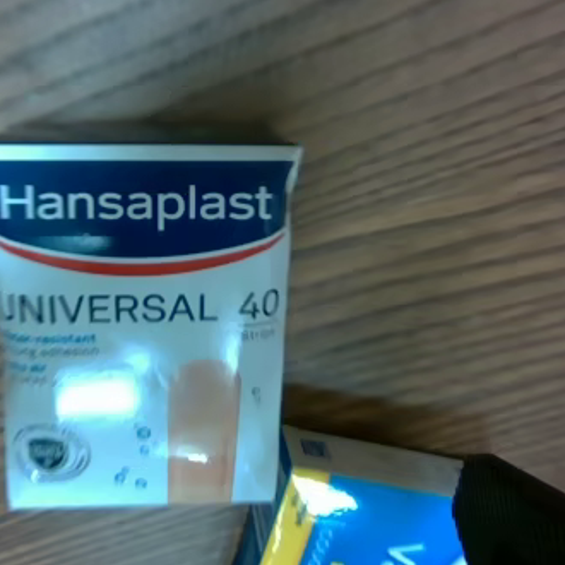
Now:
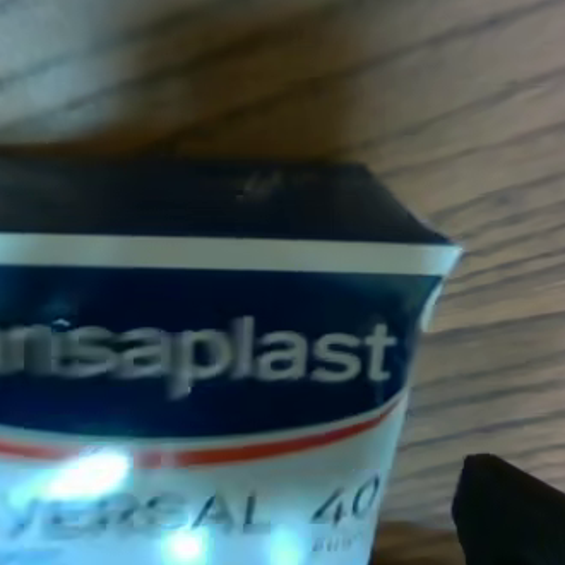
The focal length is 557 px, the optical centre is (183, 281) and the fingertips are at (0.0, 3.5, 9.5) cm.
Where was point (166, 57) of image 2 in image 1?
[152, 65]
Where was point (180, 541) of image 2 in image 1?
[163, 329]
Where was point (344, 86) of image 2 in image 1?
[255, 81]
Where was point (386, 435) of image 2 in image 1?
[277, 258]
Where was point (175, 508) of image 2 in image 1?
[158, 305]
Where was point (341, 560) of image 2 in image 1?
[262, 348]
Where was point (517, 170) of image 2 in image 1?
[368, 129]
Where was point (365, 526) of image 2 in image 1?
[275, 326]
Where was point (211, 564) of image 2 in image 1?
[183, 346]
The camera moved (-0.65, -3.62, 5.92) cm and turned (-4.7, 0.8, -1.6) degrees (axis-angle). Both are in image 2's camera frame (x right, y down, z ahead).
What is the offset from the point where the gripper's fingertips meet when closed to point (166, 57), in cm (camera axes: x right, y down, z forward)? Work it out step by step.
In image 1: (152, 65)
Lens distortion: small
With the camera's turn undone = (152, 65) rotated by (4.7, -0.8, 1.6) degrees = (150, 9)
Parallax in y = 9 - 57 = -48 px
Pixels from centre = 9 - 281 = -272 px
Depth = (focal length · move down - pixels from centre · move ahead) / parallax = (557 · (-3.62) - (-272) · 5.92) / (-48) = (-2016.34 - (-1610.24)) / (-48) = -406.1 / (-48) = 8.5 cm
Right of the camera = (x - centre x) · depth / focal length = (166 - 183) · 8.5 / 557 = -0.3 cm
Down from the camera = (y - centre y) · depth / focal length = (57 - 281) · 8.5 / 557 = -3.4 cm
Offset = (right, down, depth) - fingertips = (-0.3, -3.4, 8.5) - (0.0, 3.5, 9.5) = (-0.3, -6.9, -1.0) cm
Is that point where the fingertips would close? no
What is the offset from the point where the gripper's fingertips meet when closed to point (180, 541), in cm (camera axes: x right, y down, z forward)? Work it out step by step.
In image 1: (163, 329)
Lens distortion: small
With the camera's turn undone = (163, 329) rotated by (4.7, -0.8, 1.6) degrees = (155, 283)
Parallax in y = 283 - 541 = -258 px
Pixels from centre = 283 - 281 = 2 px
Depth = (focal length · move down - pixels from centre · move ahead) / parallax = (557 · (-3.62) - 2 · 5.92) / (-258) = (-2016.34 - 11.84) / (-258) = -2028.18 / (-258) = 7.9 cm
Right of the camera = (x - centre x) · depth / focal length = (180 - 183) · 7.9 / 557 = 0.0 cm
Down from the camera = (y - centre y) · depth / focal length = (541 - 281) · 7.9 / 557 = 3.7 cm
Offset = (right, down, depth) - fingertips = (0.0, 3.7, 7.9) - (0.0, 3.5, 9.5) = (0.0, 0.2, -1.6) cm
Is that point where the fingertips would close? yes
